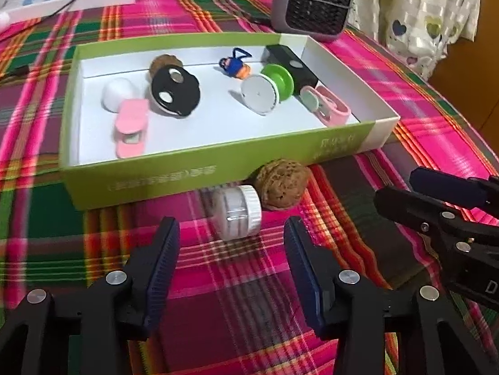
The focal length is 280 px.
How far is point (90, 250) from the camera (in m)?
0.126
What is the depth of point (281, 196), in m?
0.146
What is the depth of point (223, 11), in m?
0.412
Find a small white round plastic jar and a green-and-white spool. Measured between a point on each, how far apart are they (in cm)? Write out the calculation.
Small white round plastic jar: pixel (237, 212), depth ≈ 13.0 cm
Green-and-white spool: pixel (268, 87), depth ≈ 20.3 cm
Difference across the image ≈ 8.1 cm
Depth difference = 20.3 − 13.0 = 7.3 cm
Total distance = √(difference across the image² + depth difference²) = √(8.1² + 7.3²) = 10.9 cm
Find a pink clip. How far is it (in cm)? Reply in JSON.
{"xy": [131, 128], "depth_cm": 15.3}
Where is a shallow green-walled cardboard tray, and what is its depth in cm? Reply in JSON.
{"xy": [159, 182], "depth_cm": 14.3}
